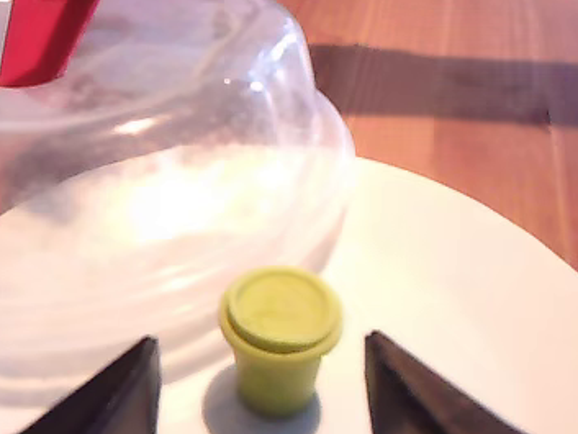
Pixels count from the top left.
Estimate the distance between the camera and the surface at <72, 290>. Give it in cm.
21.9cm.
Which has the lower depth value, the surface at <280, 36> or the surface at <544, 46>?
The surface at <280, 36>.
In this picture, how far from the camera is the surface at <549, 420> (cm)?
19.8cm.
